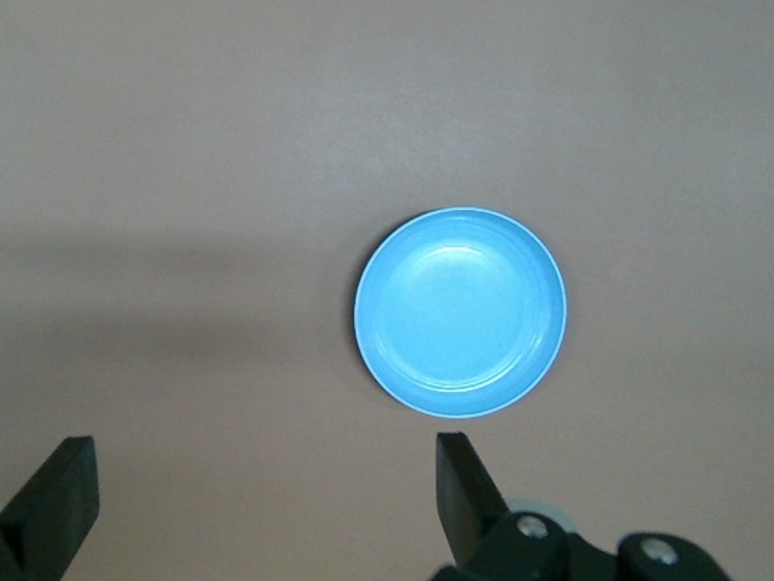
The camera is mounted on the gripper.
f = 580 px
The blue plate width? 7.7 inches.
